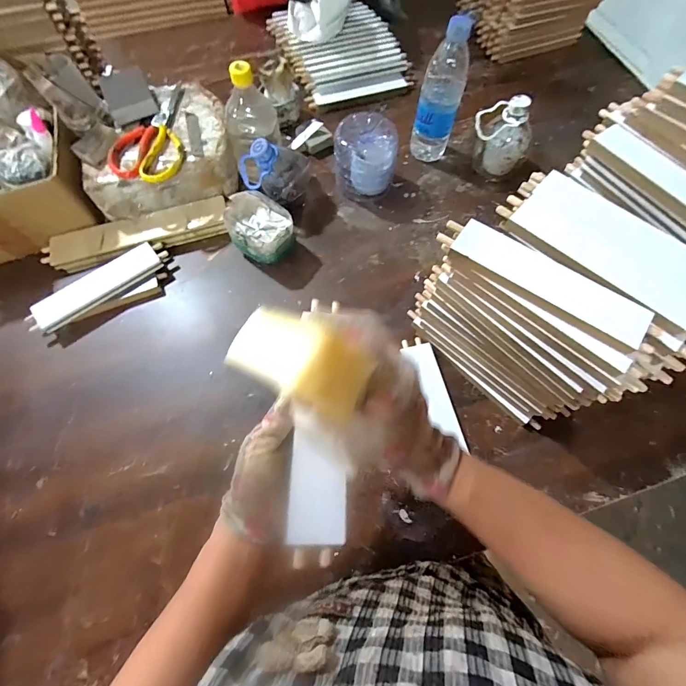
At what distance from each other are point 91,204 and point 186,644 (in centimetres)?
61.4

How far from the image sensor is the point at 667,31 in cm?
114.8

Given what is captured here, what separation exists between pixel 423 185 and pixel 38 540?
771mm

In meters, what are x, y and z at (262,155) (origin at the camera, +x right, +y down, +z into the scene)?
(-0.121, -0.281, 0.544)

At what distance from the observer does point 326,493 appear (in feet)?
0.944

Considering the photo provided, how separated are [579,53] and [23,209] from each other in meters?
1.120

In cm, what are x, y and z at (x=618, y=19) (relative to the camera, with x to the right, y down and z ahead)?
(91.9, -108.1, 121.5)

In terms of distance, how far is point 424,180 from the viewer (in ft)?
2.168

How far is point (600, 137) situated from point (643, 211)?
0.114m

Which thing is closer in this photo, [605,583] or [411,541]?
[605,583]

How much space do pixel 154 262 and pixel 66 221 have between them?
15.4 centimetres

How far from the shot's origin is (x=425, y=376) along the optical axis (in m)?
0.514

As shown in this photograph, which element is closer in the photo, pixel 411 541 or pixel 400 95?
pixel 411 541

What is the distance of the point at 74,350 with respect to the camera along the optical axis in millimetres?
545

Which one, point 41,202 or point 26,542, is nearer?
point 26,542

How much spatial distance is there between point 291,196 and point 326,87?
0.298 metres

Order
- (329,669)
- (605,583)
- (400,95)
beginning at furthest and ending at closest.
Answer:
(400,95), (605,583), (329,669)

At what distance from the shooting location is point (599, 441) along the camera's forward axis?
48.2cm

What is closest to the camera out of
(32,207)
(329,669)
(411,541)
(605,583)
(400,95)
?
(329,669)

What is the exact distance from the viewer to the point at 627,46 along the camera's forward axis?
1236mm

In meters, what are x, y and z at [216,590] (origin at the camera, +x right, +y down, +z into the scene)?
(-0.097, 0.191, 0.280)

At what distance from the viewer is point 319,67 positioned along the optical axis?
71.4 cm

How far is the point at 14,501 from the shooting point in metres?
0.468
